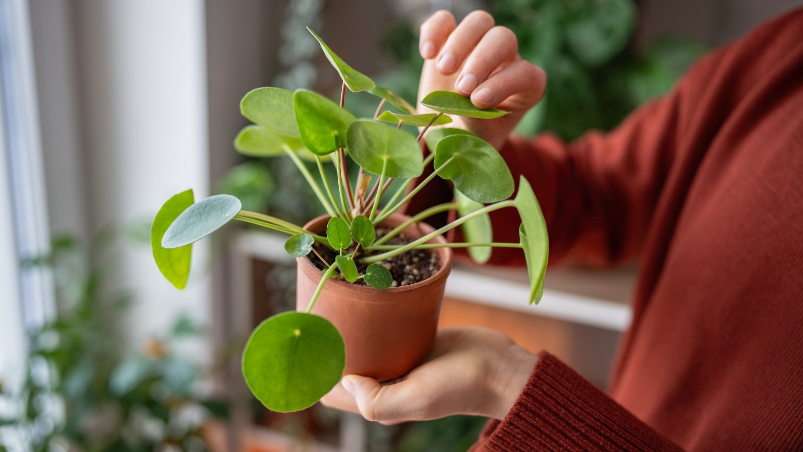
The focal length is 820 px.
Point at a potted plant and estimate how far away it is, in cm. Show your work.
Location: (357, 236)
Opposite edges: (244, 351), (498, 110)
Span in pixels = √((498 − 244)² + (351 − 110)²) = 350 px
Real span ≈ 21.2 cm
Depth = focal length × real span ÷ span in pixels = 820 × 21.2 ÷ 350 = 49.7 cm
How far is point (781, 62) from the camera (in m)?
0.712
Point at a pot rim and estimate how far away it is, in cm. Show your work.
Location: (397, 289)
Opposite edges: (300, 264), (451, 261)
Span in pixels = √((451 − 300)² + (264 − 261)²) = 151 px
Real span ≈ 9.6 cm
Depth = focal length × real span ÷ span in pixels = 820 × 9.6 ÷ 151 = 52.1 cm
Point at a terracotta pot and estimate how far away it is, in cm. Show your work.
Location: (379, 312)
Opposite edges: (297, 265), (433, 341)
Span in pixels = √((433 − 297)² + (341 − 265)²) = 156 px
Real span ≈ 9.8 cm
Depth = focal length × real span ÷ span in pixels = 820 × 9.8 ÷ 156 = 51.5 cm
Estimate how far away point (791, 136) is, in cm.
65.8
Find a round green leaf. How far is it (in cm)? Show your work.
Location: (533, 237)
Opposite edges: (524, 176), (540, 300)
Span in pixels = √((540 − 524)² + (300 − 176)²) = 125 px
Real span ≈ 6.6 cm
Depth = focal length × real span ÷ span in pixels = 820 × 6.6 ÷ 125 = 43.3 cm
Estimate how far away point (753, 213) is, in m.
0.660
